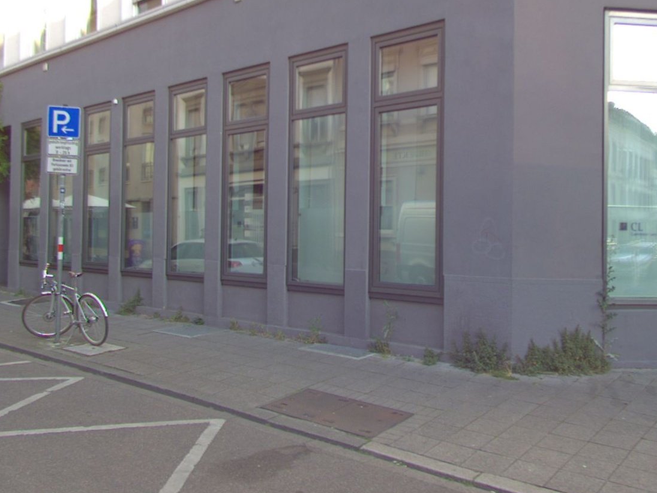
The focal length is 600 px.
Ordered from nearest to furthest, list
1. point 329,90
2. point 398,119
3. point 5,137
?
1. point 398,119
2. point 329,90
3. point 5,137

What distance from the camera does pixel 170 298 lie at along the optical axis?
10.3 metres

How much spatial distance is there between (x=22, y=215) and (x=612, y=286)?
1280cm

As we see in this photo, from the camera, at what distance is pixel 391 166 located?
7.74m

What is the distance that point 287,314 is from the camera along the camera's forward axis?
8.40m

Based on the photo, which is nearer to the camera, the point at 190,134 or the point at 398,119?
the point at 398,119

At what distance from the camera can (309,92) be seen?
343 inches

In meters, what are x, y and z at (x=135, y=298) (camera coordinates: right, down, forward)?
(-3.43, 0.89, 10.93)

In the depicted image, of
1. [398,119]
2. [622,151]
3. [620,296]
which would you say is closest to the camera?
[620,296]

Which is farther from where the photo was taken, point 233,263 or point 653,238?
point 233,263

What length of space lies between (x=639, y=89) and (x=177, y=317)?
7472 mm

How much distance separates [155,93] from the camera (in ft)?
34.1

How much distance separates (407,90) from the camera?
706cm

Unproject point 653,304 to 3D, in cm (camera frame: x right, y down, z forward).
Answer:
(351, 61, 634)

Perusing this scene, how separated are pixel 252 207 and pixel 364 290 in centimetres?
316

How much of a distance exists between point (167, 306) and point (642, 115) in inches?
302

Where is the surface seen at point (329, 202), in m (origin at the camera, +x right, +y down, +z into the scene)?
(0.03, -0.60, 8.41)

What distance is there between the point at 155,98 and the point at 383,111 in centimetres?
467

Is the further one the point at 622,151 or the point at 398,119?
the point at 398,119

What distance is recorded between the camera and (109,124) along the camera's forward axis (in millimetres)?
11366

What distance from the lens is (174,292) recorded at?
10157 mm

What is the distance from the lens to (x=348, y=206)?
25.0 feet

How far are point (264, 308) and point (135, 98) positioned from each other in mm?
4897
